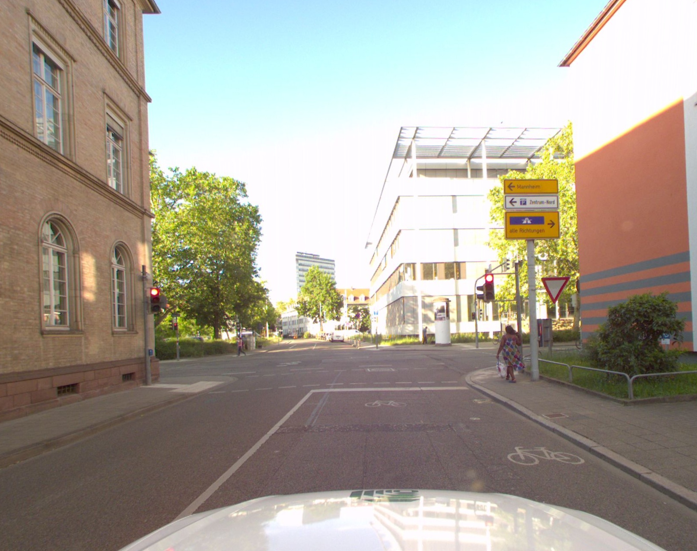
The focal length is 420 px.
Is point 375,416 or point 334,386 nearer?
point 375,416

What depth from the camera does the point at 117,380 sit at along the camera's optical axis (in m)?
12.6

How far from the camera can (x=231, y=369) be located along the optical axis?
66.8ft

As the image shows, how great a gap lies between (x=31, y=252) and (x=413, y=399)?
8.94 m

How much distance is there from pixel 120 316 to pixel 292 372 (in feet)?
20.9

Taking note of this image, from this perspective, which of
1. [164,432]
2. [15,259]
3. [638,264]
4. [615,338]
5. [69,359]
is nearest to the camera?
[164,432]

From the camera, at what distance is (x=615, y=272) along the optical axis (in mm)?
14450

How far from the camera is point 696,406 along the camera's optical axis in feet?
20.8

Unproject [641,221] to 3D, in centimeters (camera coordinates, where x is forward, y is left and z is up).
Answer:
(1331, -958, 173)

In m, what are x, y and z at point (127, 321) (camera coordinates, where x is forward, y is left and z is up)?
(14.20, 7.16, -1.55)

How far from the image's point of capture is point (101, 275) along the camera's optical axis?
1256cm

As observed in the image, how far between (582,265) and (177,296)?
33386 mm

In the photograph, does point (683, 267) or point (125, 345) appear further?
point (125, 345)

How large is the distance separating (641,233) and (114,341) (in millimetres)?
16835

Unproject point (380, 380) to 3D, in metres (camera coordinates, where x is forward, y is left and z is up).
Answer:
(12.77, -1.06, -3.25)

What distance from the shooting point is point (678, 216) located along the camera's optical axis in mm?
11792

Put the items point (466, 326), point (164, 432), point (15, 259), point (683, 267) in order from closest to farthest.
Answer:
point (164, 432), point (15, 259), point (683, 267), point (466, 326)

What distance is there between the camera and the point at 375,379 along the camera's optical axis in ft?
43.2

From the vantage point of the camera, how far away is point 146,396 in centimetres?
1142

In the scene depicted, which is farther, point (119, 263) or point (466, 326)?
point (466, 326)

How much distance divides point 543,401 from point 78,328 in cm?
1136

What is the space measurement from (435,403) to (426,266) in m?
44.7

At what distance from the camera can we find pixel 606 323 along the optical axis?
29.0 ft
